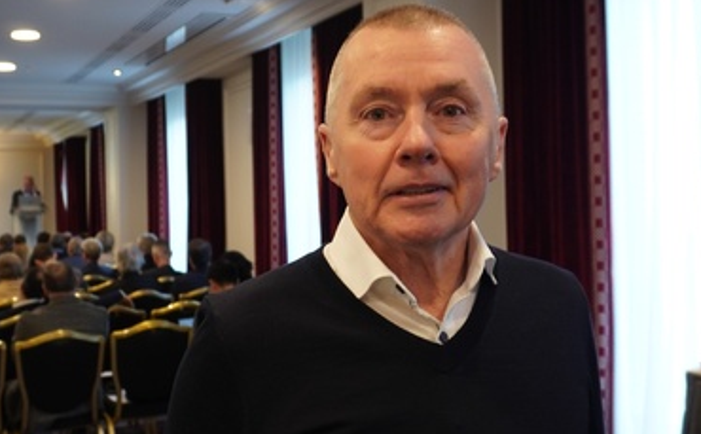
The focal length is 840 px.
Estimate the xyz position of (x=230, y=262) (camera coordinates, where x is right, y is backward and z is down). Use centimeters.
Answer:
(-74, -511, 28)

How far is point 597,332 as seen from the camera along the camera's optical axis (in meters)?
4.23

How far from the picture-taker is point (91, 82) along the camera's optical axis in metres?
9.84

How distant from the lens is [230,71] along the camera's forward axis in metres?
8.31

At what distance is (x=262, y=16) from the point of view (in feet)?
21.3

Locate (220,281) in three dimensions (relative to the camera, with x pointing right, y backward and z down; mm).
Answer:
(-788, -5048, 391)

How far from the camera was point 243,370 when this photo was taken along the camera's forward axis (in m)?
0.98

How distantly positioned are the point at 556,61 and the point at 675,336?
143 cm

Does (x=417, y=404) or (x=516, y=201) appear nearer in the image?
(x=417, y=404)

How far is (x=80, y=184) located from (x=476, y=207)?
1421cm

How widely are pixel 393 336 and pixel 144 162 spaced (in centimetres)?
989

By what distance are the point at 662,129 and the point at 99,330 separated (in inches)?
116

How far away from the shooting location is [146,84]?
9535mm

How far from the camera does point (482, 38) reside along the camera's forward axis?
472cm

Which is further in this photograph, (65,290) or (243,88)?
(243,88)

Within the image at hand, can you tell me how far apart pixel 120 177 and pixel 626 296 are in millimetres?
7611

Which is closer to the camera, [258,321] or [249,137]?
[258,321]

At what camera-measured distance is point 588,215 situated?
4.19 metres

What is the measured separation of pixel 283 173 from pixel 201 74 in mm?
1816

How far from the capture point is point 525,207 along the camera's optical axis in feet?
14.8

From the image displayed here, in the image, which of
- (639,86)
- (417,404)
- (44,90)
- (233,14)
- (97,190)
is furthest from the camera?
(97,190)

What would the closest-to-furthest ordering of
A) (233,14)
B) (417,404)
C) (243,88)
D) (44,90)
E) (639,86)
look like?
(417,404), (639,86), (233,14), (243,88), (44,90)

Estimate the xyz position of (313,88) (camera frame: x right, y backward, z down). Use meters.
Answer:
(-0.28, -6.38, -0.98)
